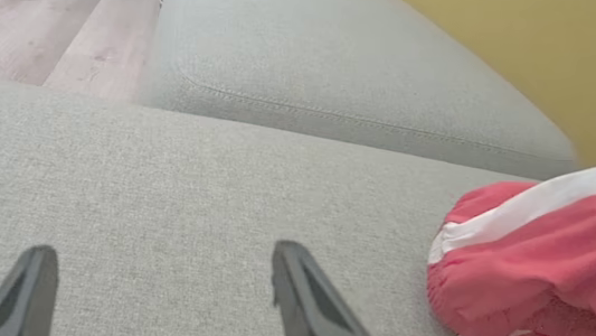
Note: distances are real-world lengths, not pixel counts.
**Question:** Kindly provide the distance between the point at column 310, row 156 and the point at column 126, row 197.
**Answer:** The direct distance between the point at column 310, row 156 and the point at column 126, row 197 works out to 17.2 centimetres.

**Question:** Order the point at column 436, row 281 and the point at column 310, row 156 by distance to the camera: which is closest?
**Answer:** Of the point at column 436, row 281 and the point at column 310, row 156, the one in front from the camera's view is the point at column 436, row 281.

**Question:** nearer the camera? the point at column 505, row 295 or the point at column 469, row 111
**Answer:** In the depth comparison of the point at column 505, row 295 and the point at column 469, row 111, the closer one is the point at column 505, row 295.

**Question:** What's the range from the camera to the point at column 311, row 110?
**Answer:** In this image, the depth of the point at column 311, row 110 is roughly 65.9 centimetres.

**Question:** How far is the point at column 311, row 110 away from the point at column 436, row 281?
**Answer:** The real-world distance between the point at column 311, row 110 and the point at column 436, row 281 is approximately 40.1 centimetres.

